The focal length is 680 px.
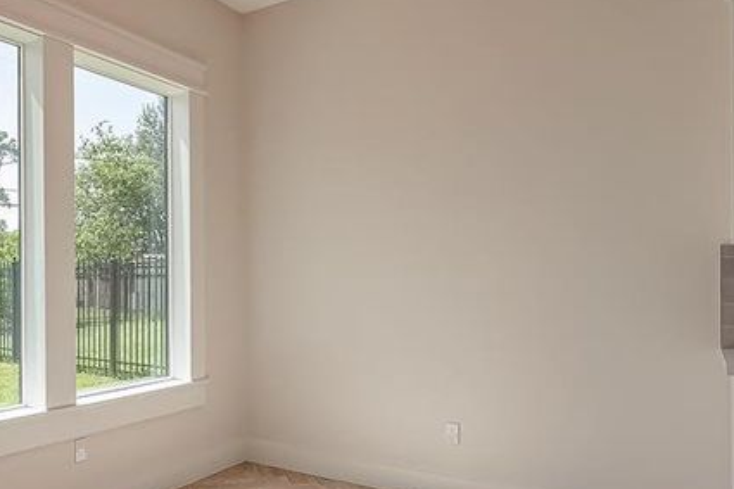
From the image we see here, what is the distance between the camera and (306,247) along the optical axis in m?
4.42

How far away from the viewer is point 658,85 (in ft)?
11.5

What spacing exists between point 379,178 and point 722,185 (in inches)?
67.2

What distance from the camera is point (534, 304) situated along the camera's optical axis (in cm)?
373

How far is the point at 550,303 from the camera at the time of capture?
3695 mm

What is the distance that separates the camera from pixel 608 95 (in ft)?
11.9

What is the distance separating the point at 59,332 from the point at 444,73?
8.29 feet

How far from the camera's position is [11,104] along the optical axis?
10.1 feet

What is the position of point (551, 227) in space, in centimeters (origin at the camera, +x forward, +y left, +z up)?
(371, -90, 7)

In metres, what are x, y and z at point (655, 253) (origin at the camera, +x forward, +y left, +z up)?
(3.48, -1.30, -0.06)

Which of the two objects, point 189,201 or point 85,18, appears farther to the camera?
point 189,201

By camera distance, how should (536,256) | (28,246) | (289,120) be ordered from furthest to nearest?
(289,120) > (536,256) > (28,246)

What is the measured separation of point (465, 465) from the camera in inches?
152

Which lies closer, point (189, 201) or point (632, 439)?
point (632, 439)

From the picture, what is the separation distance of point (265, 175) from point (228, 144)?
1.06ft

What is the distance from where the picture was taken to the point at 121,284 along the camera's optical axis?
12.3 feet

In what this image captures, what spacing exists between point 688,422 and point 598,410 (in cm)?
37

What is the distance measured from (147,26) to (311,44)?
109cm

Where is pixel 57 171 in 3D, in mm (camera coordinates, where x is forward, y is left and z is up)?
(3183, 1546, 361)

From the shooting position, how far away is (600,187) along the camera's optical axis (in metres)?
3.61

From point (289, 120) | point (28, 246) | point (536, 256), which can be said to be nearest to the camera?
point (28, 246)

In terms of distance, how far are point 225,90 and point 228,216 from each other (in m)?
0.85

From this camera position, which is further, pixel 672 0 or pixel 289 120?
pixel 289 120
